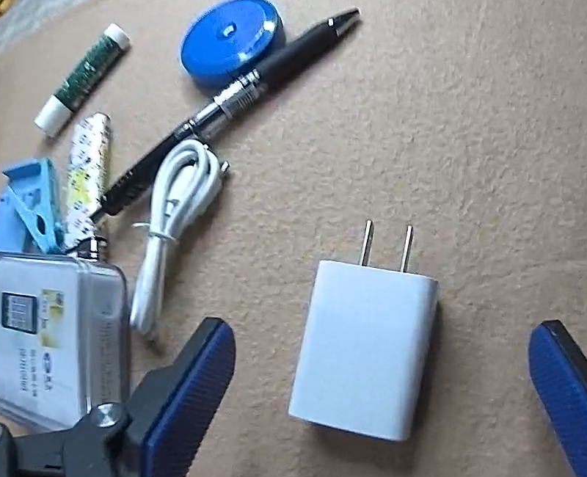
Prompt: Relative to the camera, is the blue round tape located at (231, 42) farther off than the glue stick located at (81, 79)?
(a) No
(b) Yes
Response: a

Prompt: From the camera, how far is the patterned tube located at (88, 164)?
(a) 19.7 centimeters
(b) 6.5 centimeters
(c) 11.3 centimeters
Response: a

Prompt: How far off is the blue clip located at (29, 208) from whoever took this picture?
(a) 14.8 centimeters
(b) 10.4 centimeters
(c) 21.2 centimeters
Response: c

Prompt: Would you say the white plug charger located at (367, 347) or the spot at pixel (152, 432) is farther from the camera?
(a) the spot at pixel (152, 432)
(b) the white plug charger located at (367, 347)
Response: b

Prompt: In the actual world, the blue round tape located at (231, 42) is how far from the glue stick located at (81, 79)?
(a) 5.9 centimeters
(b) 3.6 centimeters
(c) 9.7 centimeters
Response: c

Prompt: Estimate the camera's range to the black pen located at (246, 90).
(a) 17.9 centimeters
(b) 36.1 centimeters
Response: a

